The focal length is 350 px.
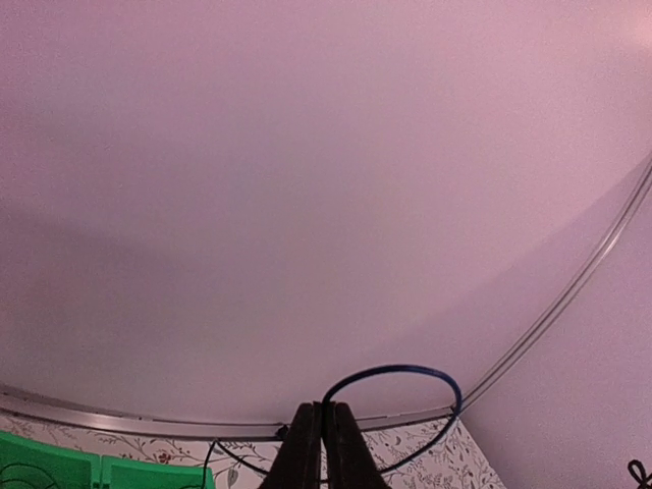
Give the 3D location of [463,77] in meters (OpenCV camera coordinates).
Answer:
(0.129, -0.149, 0.278)

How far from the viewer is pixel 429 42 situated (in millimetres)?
248

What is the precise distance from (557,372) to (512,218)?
0.53 meters

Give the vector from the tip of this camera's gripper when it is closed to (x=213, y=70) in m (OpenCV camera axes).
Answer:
(-0.074, -0.166, 0.114)

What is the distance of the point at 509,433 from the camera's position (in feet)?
2.34

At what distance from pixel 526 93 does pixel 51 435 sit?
26.34 inches

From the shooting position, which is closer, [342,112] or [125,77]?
[125,77]

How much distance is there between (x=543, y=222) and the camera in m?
0.48

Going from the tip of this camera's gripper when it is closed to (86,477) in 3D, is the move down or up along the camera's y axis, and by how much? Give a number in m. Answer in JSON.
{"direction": "down", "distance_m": 0.183}

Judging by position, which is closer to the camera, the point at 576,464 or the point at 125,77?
the point at 125,77

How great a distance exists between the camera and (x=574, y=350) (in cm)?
66.1

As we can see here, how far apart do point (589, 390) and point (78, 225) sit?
38.10 inches

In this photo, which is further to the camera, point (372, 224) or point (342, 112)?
point (372, 224)

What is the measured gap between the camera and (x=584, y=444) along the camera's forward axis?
0.55 metres

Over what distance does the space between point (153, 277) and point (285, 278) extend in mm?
127

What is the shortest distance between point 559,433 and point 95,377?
36.75 inches

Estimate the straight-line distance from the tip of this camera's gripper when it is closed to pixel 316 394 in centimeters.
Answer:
45.2

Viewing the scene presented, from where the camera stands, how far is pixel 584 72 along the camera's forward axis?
1.067 feet

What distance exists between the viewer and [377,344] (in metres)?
0.48

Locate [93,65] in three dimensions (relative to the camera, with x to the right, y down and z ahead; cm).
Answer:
(-14.9, -11.3, 17.2)

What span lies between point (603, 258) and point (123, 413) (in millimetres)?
1013

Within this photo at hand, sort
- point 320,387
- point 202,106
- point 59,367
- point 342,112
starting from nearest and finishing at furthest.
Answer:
1. point 202,106
2. point 342,112
3. point 59,367
4. point 320,387

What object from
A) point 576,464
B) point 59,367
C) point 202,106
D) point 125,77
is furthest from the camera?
point 576,464

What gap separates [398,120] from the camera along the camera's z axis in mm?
283

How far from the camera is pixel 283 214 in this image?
29.6 centimetres

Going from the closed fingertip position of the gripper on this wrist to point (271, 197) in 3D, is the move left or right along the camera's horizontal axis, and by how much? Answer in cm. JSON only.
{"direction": "left", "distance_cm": 4.2}

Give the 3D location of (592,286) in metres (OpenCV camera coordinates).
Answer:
(0.661, 0.115, 0.670)
